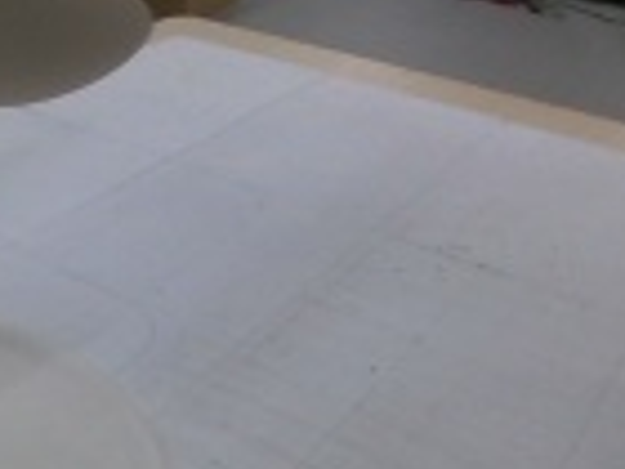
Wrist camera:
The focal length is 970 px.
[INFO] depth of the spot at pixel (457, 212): 53.4 cm
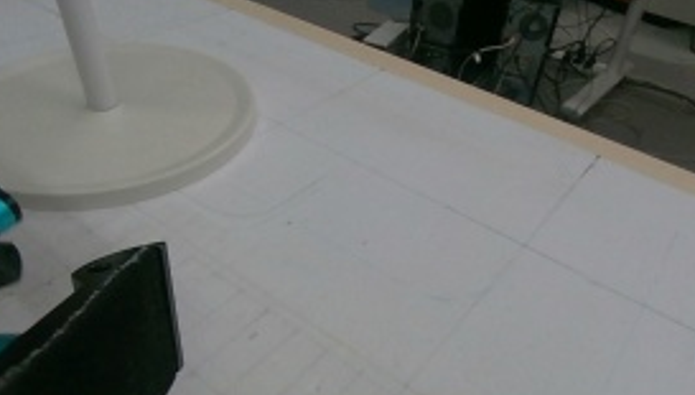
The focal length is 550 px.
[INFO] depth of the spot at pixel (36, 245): 30.8 cm
